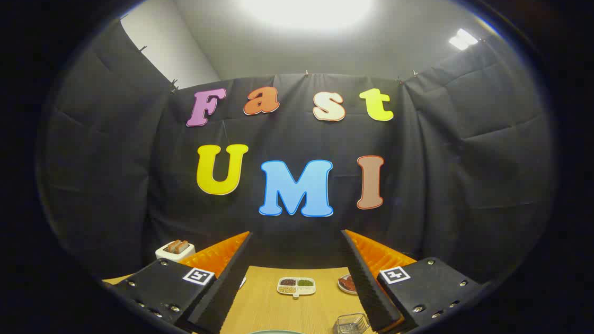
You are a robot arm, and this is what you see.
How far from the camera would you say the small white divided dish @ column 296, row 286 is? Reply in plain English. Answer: It's roughly 51.9 centimeters from the lens.
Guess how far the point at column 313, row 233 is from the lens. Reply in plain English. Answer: Close to 74.1 centimeters.
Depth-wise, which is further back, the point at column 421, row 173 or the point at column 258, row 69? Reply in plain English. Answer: It would be the point at column 258, row 69.
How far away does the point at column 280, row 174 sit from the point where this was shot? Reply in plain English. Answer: Approximately 79.1 centimeters.
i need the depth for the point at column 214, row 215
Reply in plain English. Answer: It's roughly 77.6 centimeters from the lens.
